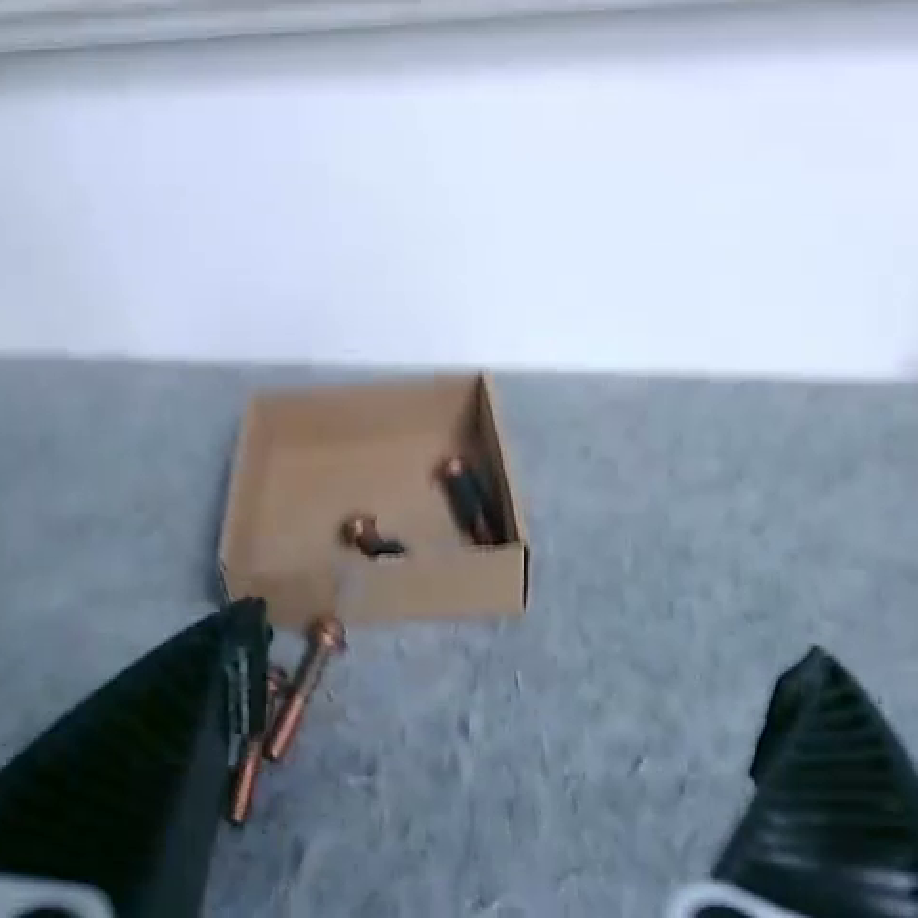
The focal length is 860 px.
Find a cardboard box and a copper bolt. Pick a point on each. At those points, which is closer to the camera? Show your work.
Cardboard box: pixel (322, 454), depth ≈ 50.9 cm
Copper bolt: pixel (326, 635), depth ≈ 41.2 cm
Depths: 41.2 < 50.9
Closer: copper bolt
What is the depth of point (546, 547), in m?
0.438
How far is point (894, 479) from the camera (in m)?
0.444
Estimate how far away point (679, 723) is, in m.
0.362
